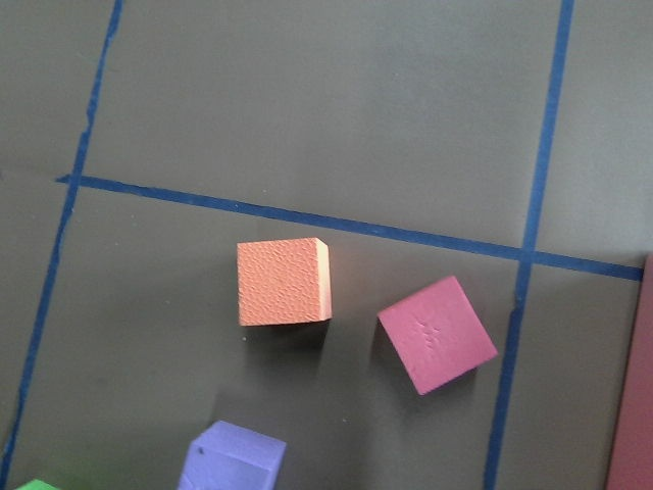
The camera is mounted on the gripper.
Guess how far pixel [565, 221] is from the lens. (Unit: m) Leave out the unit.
0.377
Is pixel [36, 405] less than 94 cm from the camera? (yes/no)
Yes
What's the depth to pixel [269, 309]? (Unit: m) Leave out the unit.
0.336
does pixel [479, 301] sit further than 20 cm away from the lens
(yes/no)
Yes
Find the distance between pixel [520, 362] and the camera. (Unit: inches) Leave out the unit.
14.6
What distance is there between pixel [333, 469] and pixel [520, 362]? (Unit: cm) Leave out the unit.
17.1
